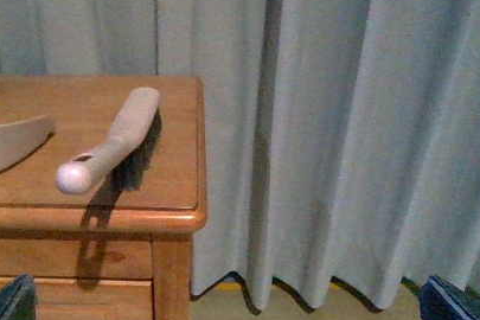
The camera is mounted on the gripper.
(1) Would lining up on the brush at (114,140) mean heading right?
Solution: no
(2) what's the forward distance to the brush at (114,140) from the fingertips along the tool axis
Answer in a sentence.
Solution: To be level with the brush at (114,140), the gripper must still advance 30.0 centimeters.
